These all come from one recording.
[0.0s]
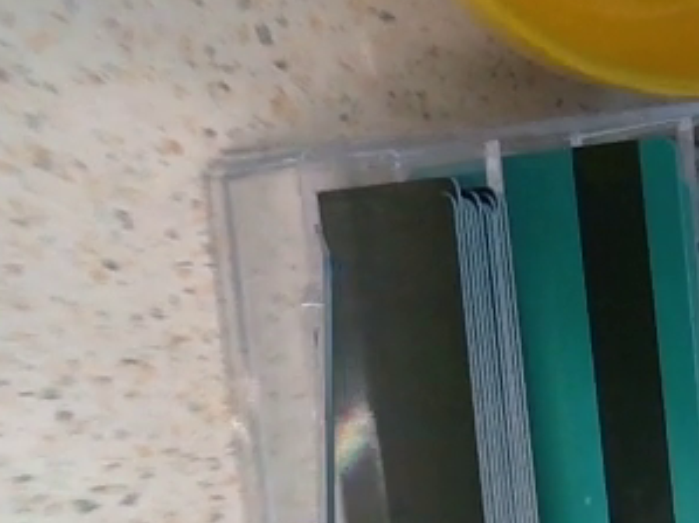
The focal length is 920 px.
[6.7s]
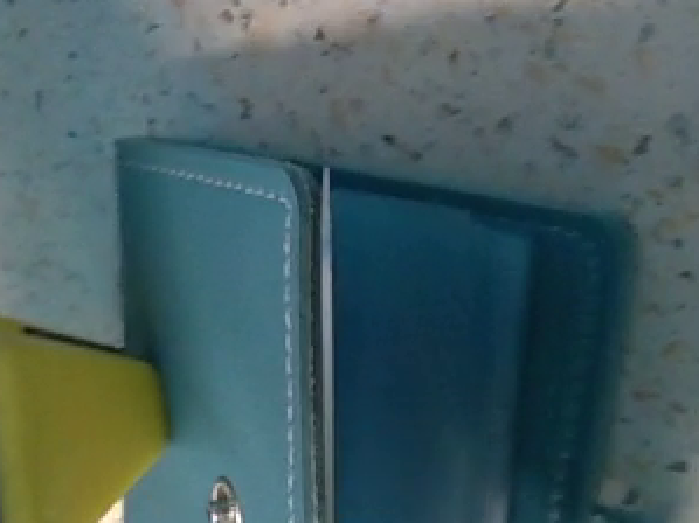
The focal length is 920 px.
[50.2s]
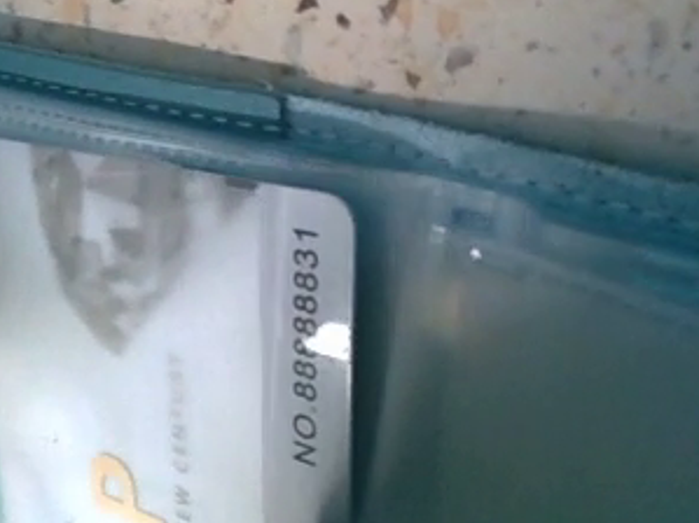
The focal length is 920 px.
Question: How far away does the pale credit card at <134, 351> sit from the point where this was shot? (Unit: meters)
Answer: Approximately 0.104 metres.

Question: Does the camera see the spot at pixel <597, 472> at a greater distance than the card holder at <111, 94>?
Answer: no

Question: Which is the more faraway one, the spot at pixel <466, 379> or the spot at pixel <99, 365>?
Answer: The spot at pixel <99, 365> is farther.

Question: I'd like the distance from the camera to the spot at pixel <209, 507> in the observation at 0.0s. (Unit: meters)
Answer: About 0.210 metres.

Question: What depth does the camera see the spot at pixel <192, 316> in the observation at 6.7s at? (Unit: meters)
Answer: Estimated at 0.146 metres.

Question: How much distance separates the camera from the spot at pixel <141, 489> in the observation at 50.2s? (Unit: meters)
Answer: It's about 0.111 metres away.

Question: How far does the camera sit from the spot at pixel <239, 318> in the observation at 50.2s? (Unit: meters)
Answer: 0.094 metres or so.

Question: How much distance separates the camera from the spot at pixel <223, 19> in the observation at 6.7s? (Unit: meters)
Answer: Roughly 0.154 metres from the viewpoint.

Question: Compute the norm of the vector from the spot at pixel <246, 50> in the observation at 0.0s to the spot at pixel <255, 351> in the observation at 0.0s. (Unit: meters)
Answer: 0.068 metres

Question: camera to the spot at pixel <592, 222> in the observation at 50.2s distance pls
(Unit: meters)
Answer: Roughly 0.077 metres from the viewpoint.

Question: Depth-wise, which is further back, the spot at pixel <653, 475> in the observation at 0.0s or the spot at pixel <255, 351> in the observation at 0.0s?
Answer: It would be the spot at pixel <255, 351> in the observation at 0.0s.

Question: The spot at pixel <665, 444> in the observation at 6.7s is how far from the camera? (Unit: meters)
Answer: 0.121 metres from the camera.

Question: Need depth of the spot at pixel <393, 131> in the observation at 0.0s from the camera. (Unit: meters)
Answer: I'd say 0.210 metres.

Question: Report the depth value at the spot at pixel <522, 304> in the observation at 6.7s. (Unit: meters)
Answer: 0.126 metres or so.

